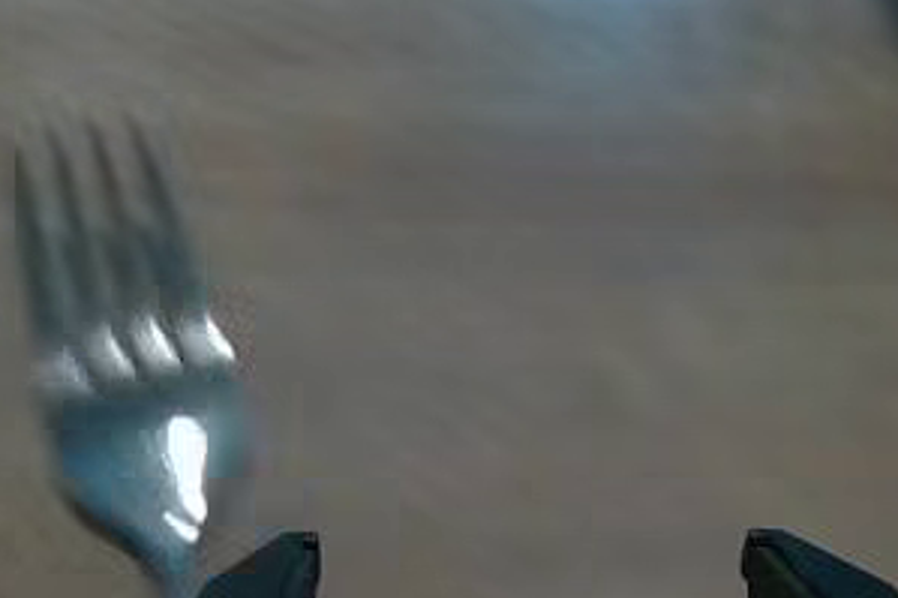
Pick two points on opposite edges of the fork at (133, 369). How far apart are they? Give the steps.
True span ≈ 2.3 cm
Opposite edges: (38, 391), (231, 348)
Span in the image = √((231 - 38)² + (391 - 348)²) = 198 px
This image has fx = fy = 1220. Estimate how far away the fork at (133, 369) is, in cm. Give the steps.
Distance = focal length × true span / span in the image = 1220 × 2.3 / 198 = 14.2 cm
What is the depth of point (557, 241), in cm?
15.6
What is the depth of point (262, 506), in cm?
13.4
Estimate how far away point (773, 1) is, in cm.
18.1
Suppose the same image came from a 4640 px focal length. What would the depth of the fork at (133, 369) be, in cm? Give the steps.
Distance = focal length × true span / span in the image = 4640 × 2.3 / 198 = 53.9 cm
